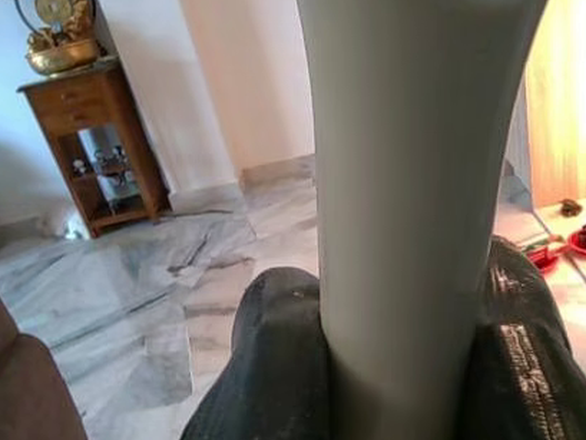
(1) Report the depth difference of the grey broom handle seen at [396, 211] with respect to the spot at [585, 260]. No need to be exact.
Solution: -1379 mm
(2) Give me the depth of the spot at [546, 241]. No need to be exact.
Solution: 1552 mm
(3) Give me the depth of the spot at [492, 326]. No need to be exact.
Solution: 73 mm
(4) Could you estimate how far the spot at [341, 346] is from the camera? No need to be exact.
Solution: 73 mm
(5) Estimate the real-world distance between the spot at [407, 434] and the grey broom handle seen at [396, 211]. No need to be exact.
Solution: 33 mm
